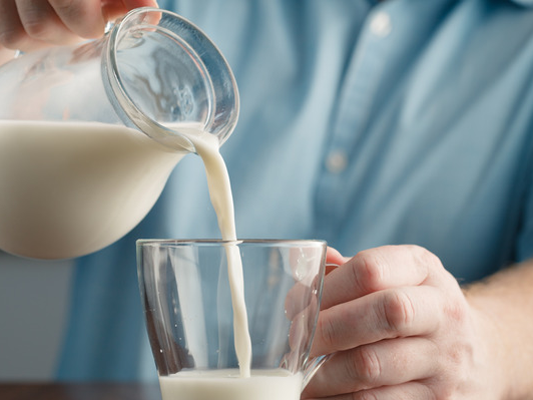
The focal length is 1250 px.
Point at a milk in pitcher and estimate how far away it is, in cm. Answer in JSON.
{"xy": [55, 183], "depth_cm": 60.9}
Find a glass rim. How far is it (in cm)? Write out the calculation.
Position in the image: (224, 242)
Edge pixels: (136, 242), (325, 242)
Apparent span = 325 - 136 = 189 px
Physical span ≈ 8.4 cm
Depth = focal length · physical span / apparent span = 1250 · 8.4 / 189 = 55.6 cm
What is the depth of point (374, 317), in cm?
58.0
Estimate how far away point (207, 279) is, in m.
0.55
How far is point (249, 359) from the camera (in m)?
0.55
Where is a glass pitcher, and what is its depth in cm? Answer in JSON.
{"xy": [86, 134], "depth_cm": 60.4}
